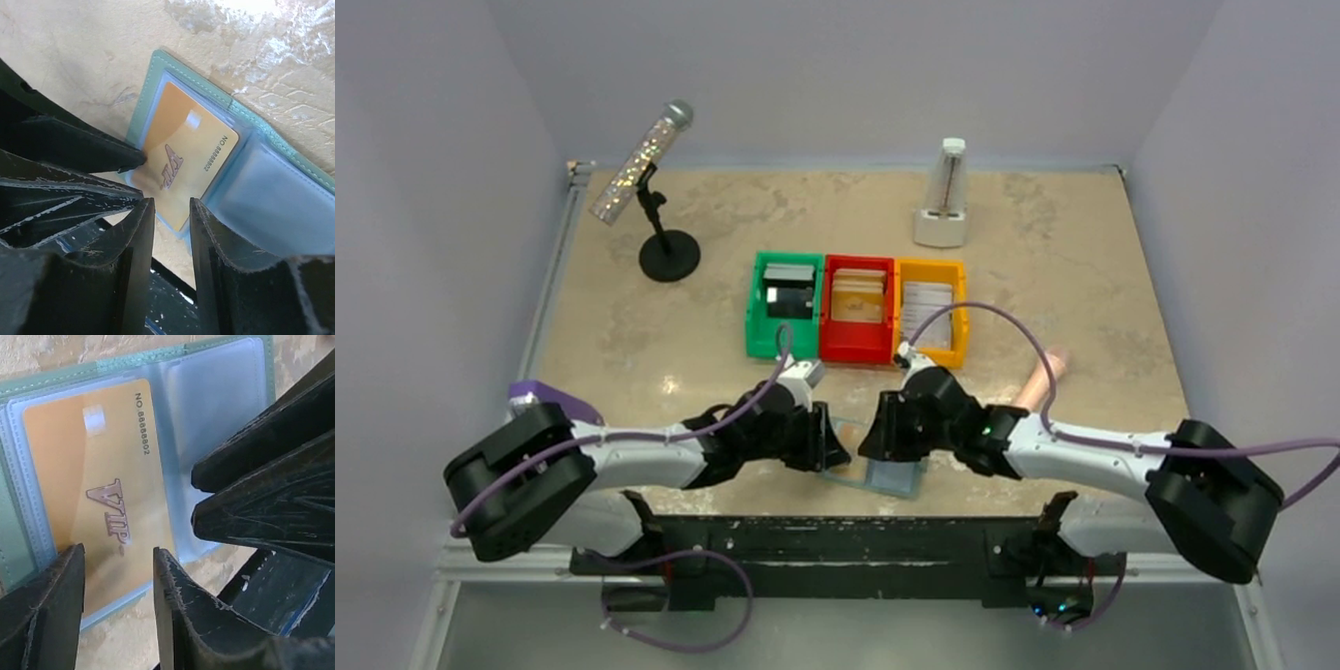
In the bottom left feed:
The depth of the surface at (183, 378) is 180 millimetres.
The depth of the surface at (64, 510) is 148 millimetres.
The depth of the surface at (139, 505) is 171 millimetres.
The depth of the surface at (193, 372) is 184 millimetres.
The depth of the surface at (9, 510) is 137 millimetres.
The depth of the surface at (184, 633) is 77 millimetres.
